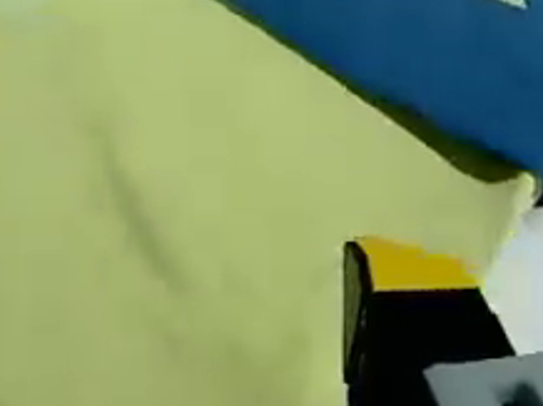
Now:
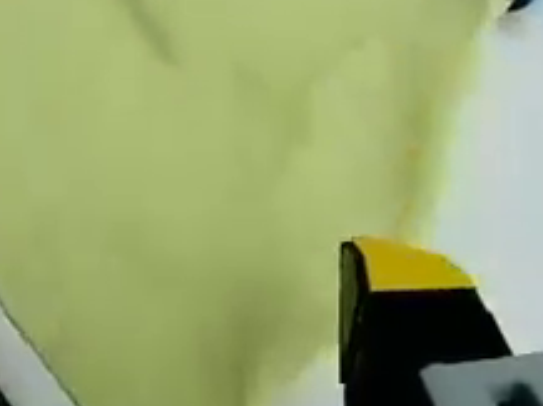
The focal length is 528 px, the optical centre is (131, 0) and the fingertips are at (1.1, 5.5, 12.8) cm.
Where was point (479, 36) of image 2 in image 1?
[502, 247]
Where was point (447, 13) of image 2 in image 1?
[468, 214]
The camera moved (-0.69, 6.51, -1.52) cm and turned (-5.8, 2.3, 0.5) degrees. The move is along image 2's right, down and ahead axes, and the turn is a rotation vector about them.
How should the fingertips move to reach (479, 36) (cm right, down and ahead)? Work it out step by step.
Match in image 1: (502, 247)
Lens distortion: too large to triangulate
Depth ≈ 18.0 cm
Right of the camera ≈ 14.1 cm
Down from the camera ≈ 1.4 cm
From the fingertips = (right, down, depth) − fingertips = (14.1, 1.4, 18.0) − (1.1, 5.5, 12.8) = (13.0, -4.1, 5.2) cm
Between the fingers? no
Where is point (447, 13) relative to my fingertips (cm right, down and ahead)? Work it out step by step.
Match in image 1: (468, 214)
Lens distortion: too large to triangulate
Depth ≈ 19.7 cm
Right of the camera ≈ 13.5 cm
Down from the camera ≈ 0.5 cm
From the fingertips = (right, down, depth) − fingertips = (13.5, 0.5, 19.7) − (1.1, 5.5, 12.8) = (12.4, -5.0, 6.9) cm
Between the fingers? no
